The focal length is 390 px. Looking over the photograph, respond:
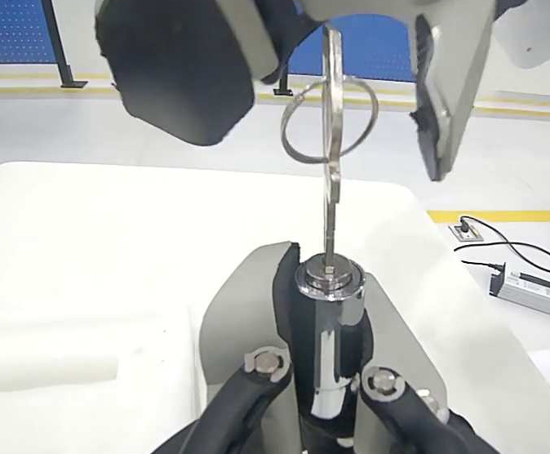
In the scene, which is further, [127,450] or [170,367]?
[170,367]

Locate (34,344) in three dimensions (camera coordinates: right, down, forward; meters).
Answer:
(-0.171, 0.083, 0.287)

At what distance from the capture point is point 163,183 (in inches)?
22.47

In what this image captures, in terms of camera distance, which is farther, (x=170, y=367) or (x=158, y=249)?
(x=158, y=249)

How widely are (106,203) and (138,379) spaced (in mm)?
303

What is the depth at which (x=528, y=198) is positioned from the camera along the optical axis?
1.931 metres

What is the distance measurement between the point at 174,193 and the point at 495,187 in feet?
6.489

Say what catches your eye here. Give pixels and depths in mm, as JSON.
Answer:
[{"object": "key", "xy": [330, 113], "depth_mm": 101}, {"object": "lock", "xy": [321, 376], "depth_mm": 100}]

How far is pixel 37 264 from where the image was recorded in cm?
41.0

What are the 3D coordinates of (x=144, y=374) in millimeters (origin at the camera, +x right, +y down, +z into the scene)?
(-90, 101, 270)

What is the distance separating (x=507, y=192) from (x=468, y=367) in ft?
6.496

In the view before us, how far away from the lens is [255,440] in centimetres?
7.4

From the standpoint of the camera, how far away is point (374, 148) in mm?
2398

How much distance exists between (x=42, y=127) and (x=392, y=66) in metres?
2.363

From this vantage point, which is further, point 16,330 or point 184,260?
point 184,260

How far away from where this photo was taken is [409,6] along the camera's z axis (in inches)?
5.01

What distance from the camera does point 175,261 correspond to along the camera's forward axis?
428mm

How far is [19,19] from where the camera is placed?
2.724 meters
